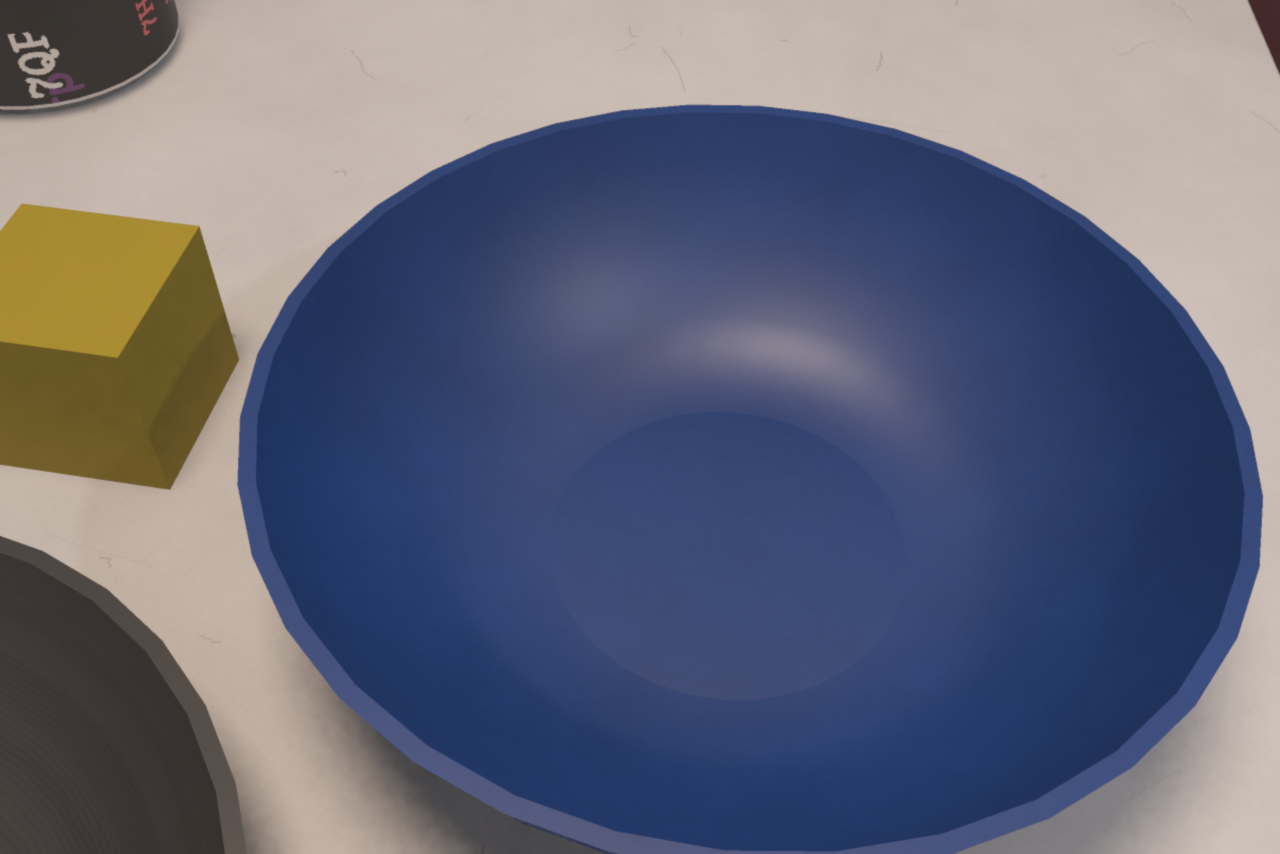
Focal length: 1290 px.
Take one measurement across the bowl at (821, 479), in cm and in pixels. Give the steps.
Actual size ≈ 17.1 cm
Edge pixels: (237, 479), (1259, 479)
Size in the image = 1259 - 237 = 1022 px
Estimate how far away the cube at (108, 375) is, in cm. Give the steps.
Actual size ≈ 5.5 cm
Edge pixels: (96, 478), (129, 217)
Size in the image = √((129 - 96)² + (478 - 217)²) = 263 px
Distance from the camera = focal length × actual size / size in the image = 1290 × 5.5 / 263 = 27.0 cm
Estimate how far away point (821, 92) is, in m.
0.379
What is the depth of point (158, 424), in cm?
26.6
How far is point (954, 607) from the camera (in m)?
0.253
